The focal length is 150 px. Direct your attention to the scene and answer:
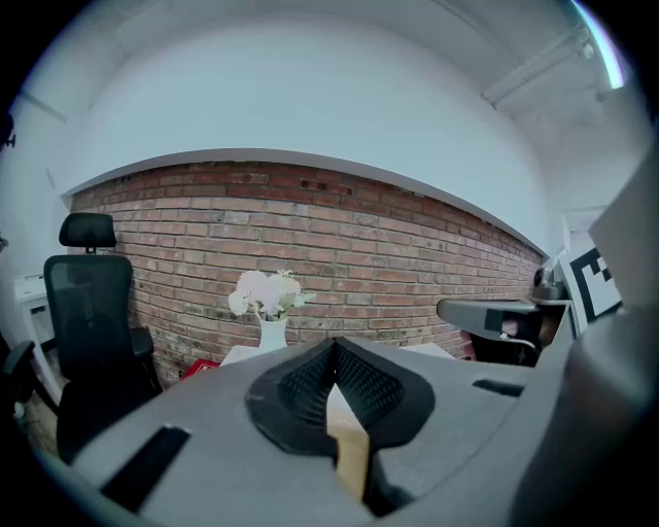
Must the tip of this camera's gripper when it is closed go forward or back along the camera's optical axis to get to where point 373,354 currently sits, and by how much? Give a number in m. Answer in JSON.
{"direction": "back", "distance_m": 0.029}

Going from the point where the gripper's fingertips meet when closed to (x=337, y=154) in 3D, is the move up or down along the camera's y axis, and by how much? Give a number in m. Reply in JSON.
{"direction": "up", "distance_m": 0.432}

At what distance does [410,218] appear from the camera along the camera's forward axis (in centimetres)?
70.1

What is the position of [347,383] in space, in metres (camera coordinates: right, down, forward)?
(0.011, 0.081, 0.089)

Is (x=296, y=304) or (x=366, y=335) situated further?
(x=366, y=335)

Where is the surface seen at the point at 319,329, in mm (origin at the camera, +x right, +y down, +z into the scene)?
(-50, 299, 654)

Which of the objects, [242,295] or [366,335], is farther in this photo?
[366,335]

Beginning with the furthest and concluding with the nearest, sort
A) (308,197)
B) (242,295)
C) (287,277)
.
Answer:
(308,197) > (287,277) > (242,295)

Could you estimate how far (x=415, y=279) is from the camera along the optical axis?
0.723 m

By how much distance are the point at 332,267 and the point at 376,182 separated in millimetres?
442

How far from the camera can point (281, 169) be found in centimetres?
58.9

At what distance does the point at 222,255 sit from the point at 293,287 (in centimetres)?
47.2

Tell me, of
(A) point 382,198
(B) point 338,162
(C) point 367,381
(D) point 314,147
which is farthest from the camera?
(A) point 382,198

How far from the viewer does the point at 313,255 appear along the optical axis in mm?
634

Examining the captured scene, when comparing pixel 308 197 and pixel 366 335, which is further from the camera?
pixel 366 335

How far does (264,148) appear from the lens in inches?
17.47

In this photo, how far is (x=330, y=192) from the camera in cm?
63.0

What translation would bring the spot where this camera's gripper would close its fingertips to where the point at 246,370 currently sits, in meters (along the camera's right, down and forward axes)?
(-0.050, 0.001, -0.047)

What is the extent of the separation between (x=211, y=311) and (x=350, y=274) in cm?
63.9

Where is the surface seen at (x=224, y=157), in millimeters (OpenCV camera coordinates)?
(-423, -418, 481)

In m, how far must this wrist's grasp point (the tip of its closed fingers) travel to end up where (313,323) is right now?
0.585

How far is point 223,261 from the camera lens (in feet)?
1.880

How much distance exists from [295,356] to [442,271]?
92.4 cm

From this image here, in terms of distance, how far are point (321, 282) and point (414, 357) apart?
0.578 m

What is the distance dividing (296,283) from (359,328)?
49.1 cm

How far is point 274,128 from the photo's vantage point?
0.439 metres

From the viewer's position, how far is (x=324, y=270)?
25.37 inches
